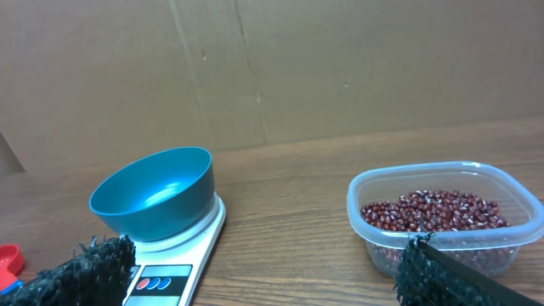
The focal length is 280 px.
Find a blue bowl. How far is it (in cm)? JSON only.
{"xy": [146, 196], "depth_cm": 44.1}
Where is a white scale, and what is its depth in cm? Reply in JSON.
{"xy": [172, 258], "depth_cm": 34.1}
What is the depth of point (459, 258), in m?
0.231
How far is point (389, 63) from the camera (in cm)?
53.2
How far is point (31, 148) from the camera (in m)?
0.825
